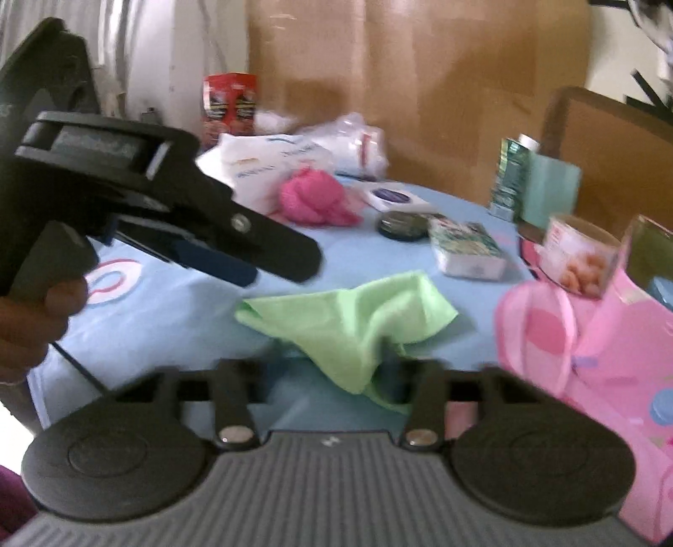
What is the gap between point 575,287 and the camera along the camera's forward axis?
0.714 ft

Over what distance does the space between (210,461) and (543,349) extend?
195 millimetres

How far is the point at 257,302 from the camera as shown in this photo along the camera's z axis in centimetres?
17.9

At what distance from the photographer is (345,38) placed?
0.496m

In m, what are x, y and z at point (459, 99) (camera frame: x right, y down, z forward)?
(0.219, -0.283, 0.432)

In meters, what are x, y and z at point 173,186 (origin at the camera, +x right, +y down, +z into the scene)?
(-0.037, -0.020, 0.067)

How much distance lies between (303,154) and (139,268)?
224mm

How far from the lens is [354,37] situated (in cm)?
48.5

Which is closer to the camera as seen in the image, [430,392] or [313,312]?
[430,392]

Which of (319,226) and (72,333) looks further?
(319,226)

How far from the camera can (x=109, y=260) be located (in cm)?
24.1

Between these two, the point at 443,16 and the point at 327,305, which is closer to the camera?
the point at 327,305

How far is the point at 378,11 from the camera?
1.405 feet

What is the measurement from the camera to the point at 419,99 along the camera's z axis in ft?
1.553

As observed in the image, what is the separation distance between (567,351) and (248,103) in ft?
2.156

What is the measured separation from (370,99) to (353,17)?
183 millimetres

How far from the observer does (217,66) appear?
710mm

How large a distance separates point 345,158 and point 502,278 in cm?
32.6

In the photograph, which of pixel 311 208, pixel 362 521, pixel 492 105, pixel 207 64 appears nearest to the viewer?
pixel 362 521

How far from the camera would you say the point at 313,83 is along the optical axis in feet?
1.927

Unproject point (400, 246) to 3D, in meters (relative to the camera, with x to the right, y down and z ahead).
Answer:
(0.065, -0.021, 0.277)

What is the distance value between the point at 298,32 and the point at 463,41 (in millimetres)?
364

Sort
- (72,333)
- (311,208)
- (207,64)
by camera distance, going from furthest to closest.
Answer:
(207,64) → (311,208) → (72,333)
